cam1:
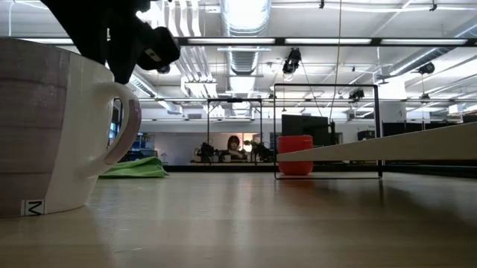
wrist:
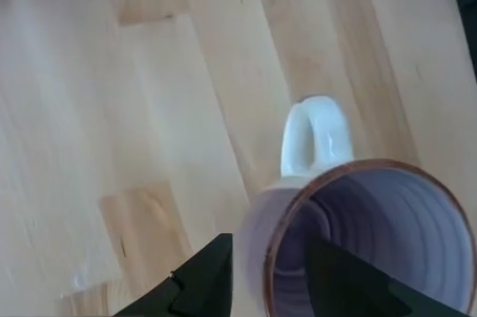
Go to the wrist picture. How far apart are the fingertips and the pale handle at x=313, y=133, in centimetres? 6.3
